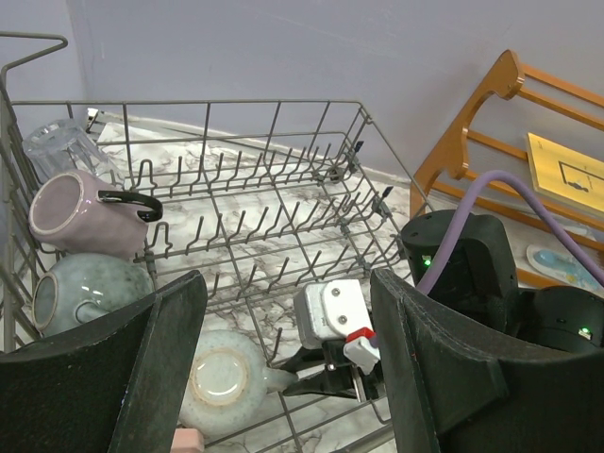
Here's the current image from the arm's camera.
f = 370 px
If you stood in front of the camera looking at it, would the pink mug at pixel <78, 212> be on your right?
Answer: yes
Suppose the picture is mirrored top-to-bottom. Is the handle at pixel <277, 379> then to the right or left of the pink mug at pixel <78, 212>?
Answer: right
